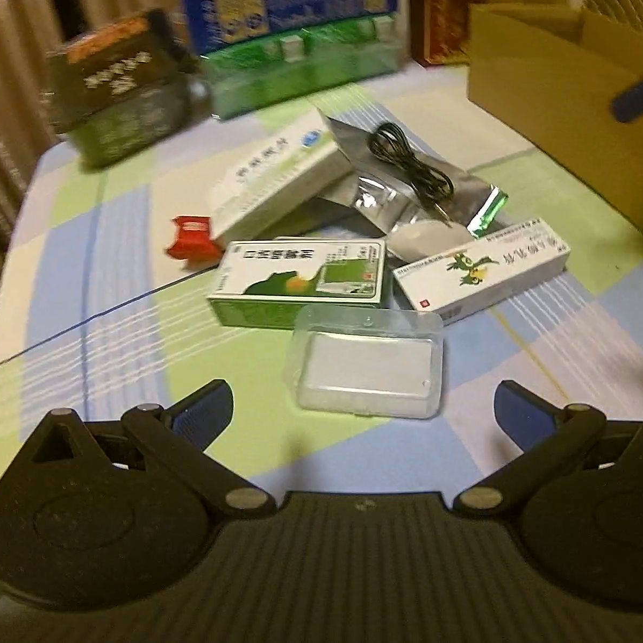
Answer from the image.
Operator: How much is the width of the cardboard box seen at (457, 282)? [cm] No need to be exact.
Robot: 4 centimeters.
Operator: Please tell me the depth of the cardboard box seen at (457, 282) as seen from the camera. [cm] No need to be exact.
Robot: 25 centimeters.
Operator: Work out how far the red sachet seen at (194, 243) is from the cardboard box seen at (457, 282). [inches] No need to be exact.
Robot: 8 inches.
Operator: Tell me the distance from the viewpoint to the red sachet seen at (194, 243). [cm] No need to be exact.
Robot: 29 centimeters.
